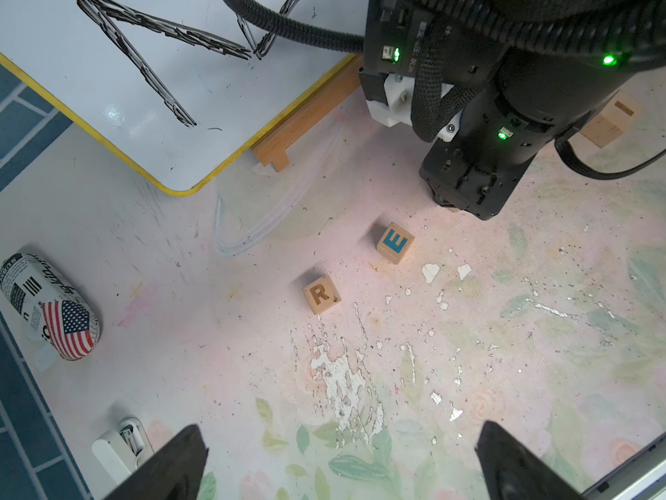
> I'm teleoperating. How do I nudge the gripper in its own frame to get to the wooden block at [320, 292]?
2.1 centimetres left, 6.7 centimetres down, 18.9 centimetres forward.
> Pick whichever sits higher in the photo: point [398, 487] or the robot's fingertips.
The robot's fingertips.
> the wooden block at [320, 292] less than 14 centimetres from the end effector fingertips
No.
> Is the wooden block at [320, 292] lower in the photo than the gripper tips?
No.
